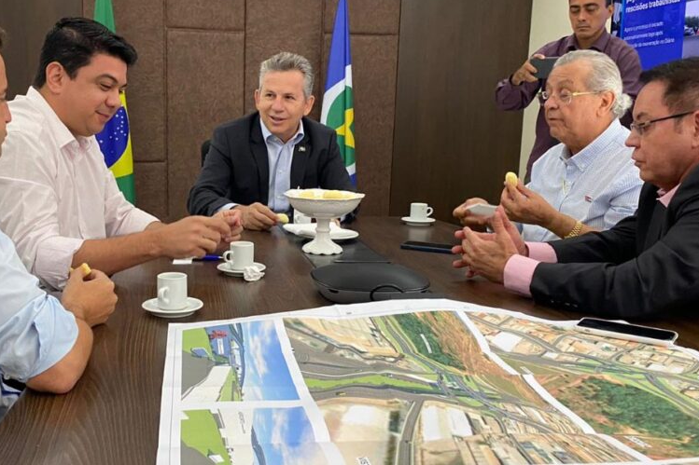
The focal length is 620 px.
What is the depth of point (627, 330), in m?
1.14
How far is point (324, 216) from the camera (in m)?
1.83
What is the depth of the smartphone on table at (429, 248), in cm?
191.0
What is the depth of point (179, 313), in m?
1.22
